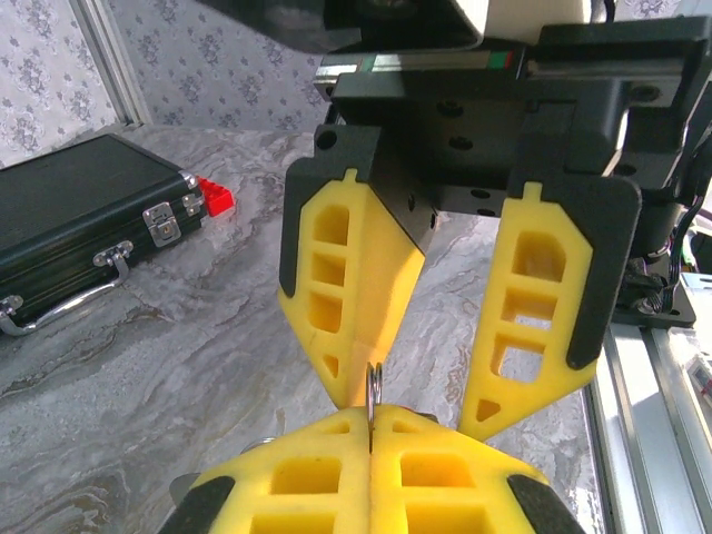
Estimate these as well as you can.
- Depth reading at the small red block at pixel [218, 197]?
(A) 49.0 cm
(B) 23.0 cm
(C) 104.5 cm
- A
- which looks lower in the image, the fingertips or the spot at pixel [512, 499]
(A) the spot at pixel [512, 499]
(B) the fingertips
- A
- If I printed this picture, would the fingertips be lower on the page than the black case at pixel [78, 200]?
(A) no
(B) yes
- B
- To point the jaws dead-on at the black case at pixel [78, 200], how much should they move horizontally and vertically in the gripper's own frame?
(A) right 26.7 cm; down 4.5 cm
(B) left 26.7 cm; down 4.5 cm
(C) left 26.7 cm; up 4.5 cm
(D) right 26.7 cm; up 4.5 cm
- B
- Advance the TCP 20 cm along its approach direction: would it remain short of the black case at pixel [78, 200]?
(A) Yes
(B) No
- A
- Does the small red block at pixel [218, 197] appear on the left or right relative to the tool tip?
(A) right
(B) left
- B
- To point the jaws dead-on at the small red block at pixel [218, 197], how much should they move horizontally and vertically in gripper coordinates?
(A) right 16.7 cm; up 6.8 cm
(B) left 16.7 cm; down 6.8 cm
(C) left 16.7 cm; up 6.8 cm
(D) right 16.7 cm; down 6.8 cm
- B
